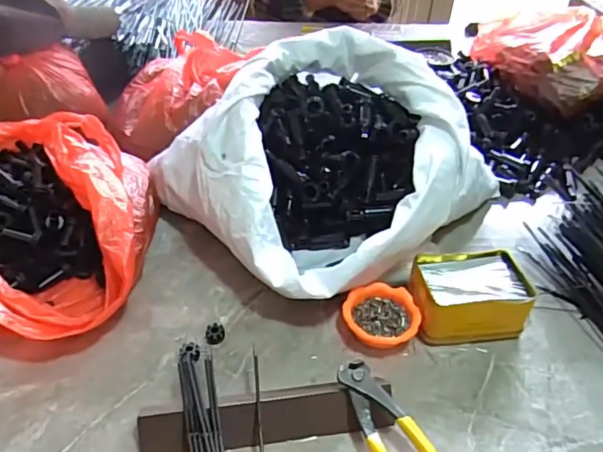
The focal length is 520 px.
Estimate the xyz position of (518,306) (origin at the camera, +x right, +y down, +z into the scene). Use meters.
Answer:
(0.223, 0.082, 0.528)

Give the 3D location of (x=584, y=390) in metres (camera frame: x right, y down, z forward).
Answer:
(0.276, 0.160, 0.502)

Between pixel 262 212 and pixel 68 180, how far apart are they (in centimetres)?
22.0

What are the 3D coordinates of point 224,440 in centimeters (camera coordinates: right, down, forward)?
(-6.3, 17.5, 42.1)

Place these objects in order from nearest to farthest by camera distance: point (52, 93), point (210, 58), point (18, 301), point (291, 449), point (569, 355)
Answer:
point (291, 449)
point (18, 301)
point (569, 355)
point (52, 93)
point (210, 58)

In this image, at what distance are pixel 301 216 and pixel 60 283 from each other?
284 mm

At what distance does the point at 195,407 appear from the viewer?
42.9 cm

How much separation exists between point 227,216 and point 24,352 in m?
0.240

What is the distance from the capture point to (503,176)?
30.78 inches

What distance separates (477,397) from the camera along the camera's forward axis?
19.09 inches

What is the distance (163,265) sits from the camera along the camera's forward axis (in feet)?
2.007

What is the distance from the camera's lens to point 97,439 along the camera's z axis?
1.429ft

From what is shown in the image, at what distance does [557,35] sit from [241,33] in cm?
71.6

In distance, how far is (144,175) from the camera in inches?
26.15

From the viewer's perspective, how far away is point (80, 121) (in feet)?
2.155

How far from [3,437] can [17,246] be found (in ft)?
0.679

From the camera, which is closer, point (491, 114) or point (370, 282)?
point (370, 282)

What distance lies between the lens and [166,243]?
0.647 metres

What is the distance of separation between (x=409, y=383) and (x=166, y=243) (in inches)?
13.30

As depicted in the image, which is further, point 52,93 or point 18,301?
point 52,93

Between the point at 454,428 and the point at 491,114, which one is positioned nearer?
the point at 454,428

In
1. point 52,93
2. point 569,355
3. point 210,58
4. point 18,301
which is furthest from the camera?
point 210,58

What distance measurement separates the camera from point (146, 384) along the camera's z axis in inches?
18.91
